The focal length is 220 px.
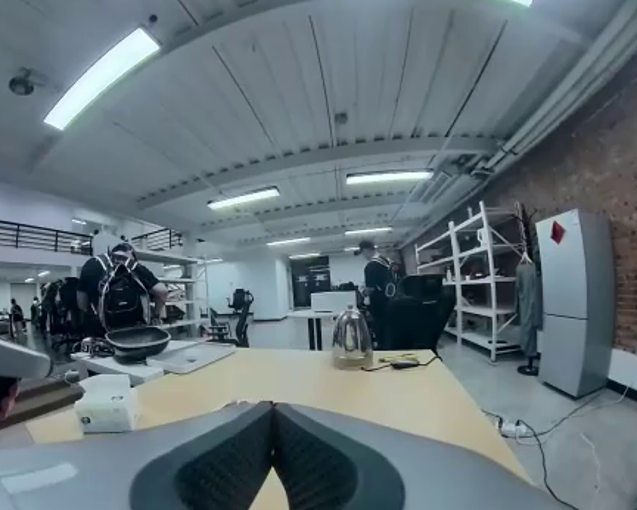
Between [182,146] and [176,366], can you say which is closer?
[176,366]

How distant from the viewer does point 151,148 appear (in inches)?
84.39

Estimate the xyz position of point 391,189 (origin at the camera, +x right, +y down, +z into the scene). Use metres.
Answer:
(1.446, -1.302, 4.440)

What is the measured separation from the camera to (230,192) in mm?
3610

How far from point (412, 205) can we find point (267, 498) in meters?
5.19

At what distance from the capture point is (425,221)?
512.9 cm

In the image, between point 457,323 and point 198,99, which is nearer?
point 198,99

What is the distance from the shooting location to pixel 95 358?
2.346ft

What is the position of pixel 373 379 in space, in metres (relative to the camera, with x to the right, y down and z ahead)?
(0.186, 0.381, 0.633)

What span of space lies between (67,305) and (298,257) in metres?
4.85

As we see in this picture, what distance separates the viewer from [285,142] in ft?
8.83

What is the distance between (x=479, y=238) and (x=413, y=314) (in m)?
2.41

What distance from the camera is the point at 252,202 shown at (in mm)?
4300

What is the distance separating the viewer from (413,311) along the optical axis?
1.34m

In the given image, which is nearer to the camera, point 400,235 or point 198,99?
point 198,99

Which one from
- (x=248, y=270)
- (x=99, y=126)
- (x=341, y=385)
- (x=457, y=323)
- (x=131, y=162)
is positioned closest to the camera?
(x=341, y=385)

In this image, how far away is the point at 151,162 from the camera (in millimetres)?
2393

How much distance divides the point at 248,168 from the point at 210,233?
2488mm

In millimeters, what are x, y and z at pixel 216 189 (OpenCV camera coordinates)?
(-1569, -1083, 3270)

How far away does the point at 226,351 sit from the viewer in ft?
3.08

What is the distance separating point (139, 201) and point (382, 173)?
3979 mm

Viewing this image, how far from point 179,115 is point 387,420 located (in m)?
2.75

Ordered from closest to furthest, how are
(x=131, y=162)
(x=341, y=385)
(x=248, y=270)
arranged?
(x=341, y=385) → (x=131, y=162) → (x=248, y=270)
